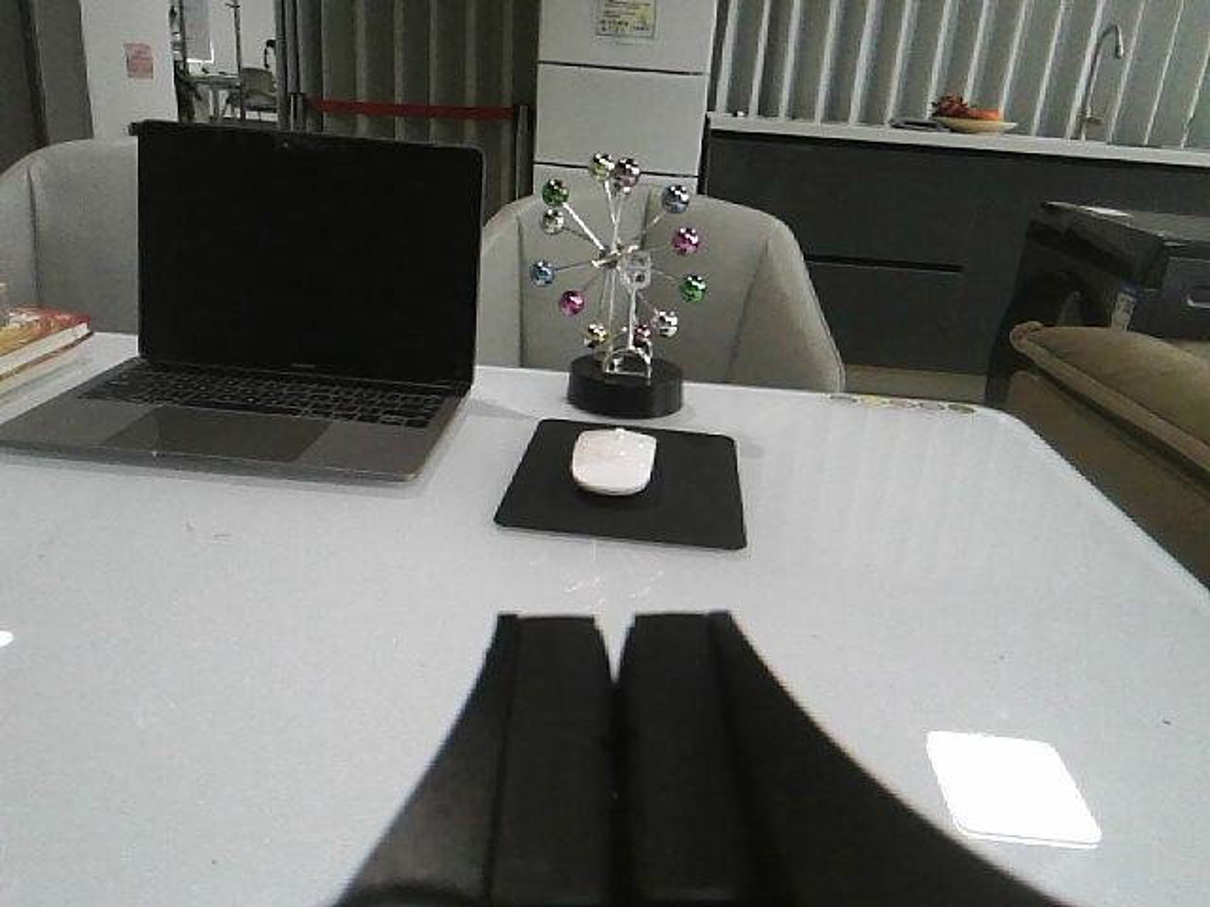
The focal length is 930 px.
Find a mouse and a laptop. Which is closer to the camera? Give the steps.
Mouse: at (613, 462), depth: about 63.5 cm
Laptop: at (286, 301), depth: about 81.5 cm
Comparison: 63.5 < 81.5
Closer: mouse
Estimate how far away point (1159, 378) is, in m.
1.303
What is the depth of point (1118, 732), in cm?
44.0
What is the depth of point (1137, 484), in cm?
126.2
